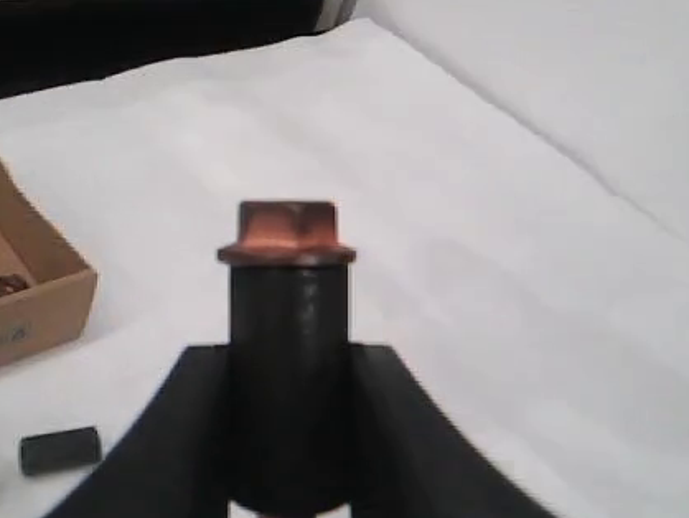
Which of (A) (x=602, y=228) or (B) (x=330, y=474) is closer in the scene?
(B) (x=330, y=474)

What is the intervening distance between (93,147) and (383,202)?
0.196 metres

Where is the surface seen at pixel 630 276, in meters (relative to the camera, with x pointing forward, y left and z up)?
(0.608, -0.203, -0.011)

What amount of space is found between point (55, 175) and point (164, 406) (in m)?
0.395

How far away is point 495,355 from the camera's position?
19.59 inches

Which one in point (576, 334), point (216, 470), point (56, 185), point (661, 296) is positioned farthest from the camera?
point (661, 296)

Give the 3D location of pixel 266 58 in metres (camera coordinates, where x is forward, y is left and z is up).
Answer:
(0.623, 0.061, 0.156)

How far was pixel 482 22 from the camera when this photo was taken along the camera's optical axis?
75.4 cm

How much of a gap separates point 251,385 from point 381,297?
38.8cm

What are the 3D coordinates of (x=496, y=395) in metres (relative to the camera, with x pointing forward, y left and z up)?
(0.477, -0.085, -0.076)

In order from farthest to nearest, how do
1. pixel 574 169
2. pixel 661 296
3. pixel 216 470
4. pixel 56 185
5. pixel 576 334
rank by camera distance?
pixel 574 169 > pixel 661 296 > pixel 576 334 > pixel 56 185 > pixel 216 470

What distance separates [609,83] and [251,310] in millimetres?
663

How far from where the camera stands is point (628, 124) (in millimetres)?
712

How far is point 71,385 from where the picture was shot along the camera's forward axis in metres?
0.376

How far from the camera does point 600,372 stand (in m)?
0.524

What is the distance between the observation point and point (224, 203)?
496 mm

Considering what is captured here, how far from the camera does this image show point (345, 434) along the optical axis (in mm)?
109

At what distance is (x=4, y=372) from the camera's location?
0.367 metres

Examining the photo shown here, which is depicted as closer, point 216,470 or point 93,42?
point 216,470

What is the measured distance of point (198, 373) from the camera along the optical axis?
104mm

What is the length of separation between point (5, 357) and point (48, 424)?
0.121 feet

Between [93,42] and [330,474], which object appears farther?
[93,42]
